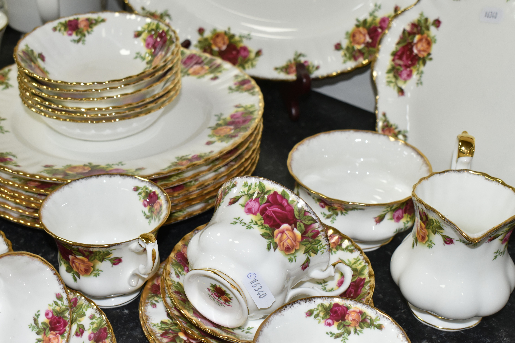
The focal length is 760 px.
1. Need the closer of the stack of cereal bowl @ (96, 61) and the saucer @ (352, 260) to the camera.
the saucer
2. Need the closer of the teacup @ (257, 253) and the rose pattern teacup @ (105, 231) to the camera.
the teacup
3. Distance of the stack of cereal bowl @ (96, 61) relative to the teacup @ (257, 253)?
about 25.6 centimeters
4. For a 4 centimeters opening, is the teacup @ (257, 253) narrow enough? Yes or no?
no
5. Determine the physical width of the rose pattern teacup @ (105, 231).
about 8.6 centimeters
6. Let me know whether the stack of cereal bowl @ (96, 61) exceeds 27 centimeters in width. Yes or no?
no
